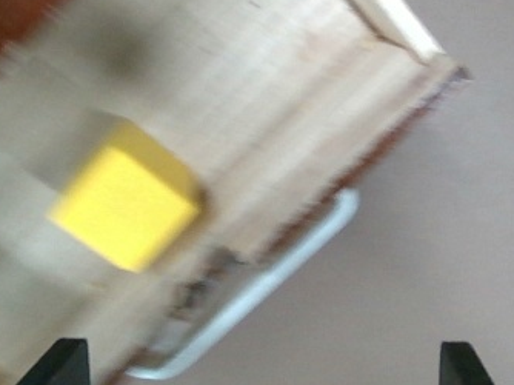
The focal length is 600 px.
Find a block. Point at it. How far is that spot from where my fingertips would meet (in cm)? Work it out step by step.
Where the fingertips would meet: at (264, 372), depth ~ 16.4 cm
Block: at (125, 196), depth ~ 29.3 cm
Forward = object depth - fingertip depth = 29.3 - 16.4 = 12.9 cm
Right of the fingertips ~ -7.6 cm
Down from the fingertips ~ -3.8 cm
Total distance = sqrt(forward**2 + right**2 + down**2) = sqrt(12.9**2 + (-7.6)**2 + (-3.8)**2) = 15.4 cm
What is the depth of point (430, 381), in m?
0.565
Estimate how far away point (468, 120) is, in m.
0.491
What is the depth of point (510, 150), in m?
0.506
